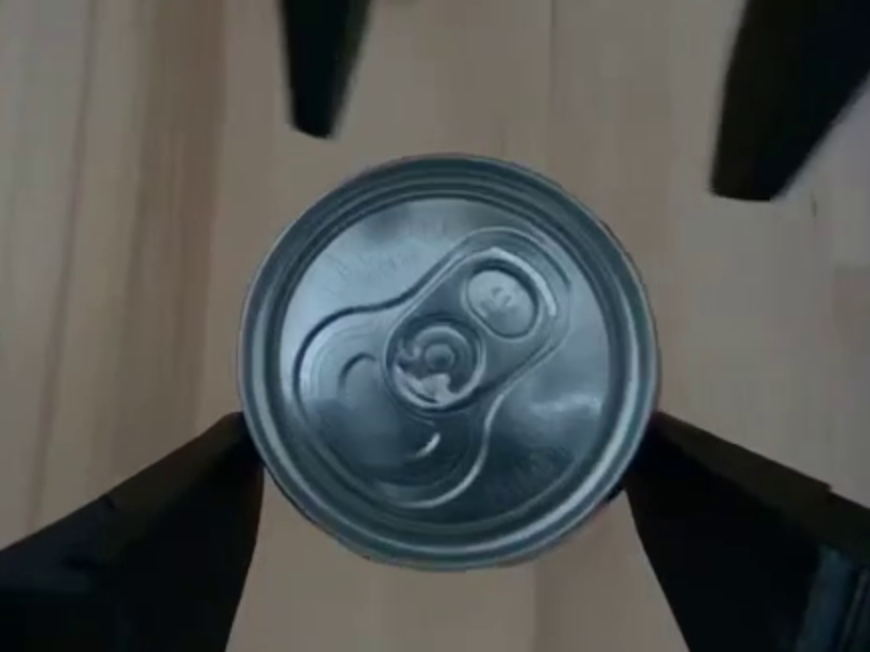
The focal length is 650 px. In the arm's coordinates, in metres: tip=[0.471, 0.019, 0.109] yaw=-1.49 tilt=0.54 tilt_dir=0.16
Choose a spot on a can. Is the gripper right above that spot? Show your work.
Can: pixel (447, 363)
Spot straight below the gripper: (434, 443)
Offset right in the picture ≈ 0.002 m
Offset up in the picture ≈ 0.011 m
Picture right, in the arm's axes = (cos(yaw), sin(yaw)) = (cos(-1.49), sin(-1.49)) = (0.081, -0.997)
Picture up, in the arm's axes = (-sin(yaw), cos(yaw)) = (0.997, 0.081)
Move = offset right × picture right + offset up × picture up = 0.002 × (0.081, -0.997) + 0.011 × (0.997, 0.081) = (0.011, -0.001) m
Goal = tip + move = (0.471, 0.019) + (0.011, -0.001) = (0.482, 0.018) m
Distance to move = √(0.011² + (-0.001)²) = 0.011 m
Lined up (within 0.02 m)? 0.011 < 0.02, so yes
